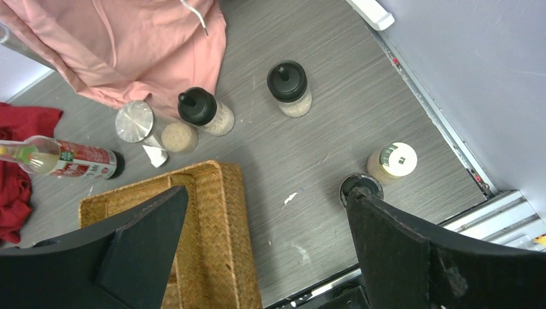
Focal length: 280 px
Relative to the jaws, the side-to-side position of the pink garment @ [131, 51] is 0.229 meters to the left.
